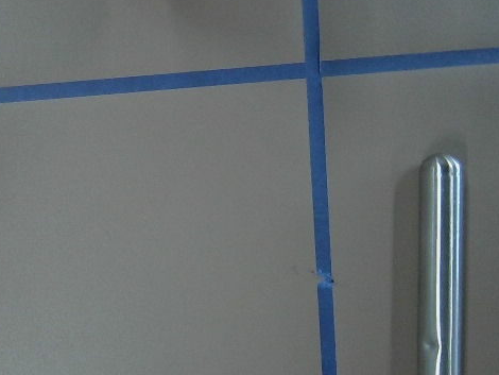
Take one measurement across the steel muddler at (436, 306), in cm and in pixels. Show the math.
Real span ≈ 2.8 cm
Opposite edges: (418, 306), (464, 308)
Span in the image = √((464 - 418)² + (308 - 306)²) = 46 px
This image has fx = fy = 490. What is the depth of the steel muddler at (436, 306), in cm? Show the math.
Depth = focal length × real span / span in the image = 490 × 2.8 / 46 = 29.8 cm
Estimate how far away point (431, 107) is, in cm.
31.1
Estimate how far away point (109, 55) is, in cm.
31.3
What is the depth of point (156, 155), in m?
0.318
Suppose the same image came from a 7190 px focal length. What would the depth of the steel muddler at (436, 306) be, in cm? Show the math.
Depth = focal length × real span / span in the image = 7190 × 2.8 / 46 = 437.7 cm
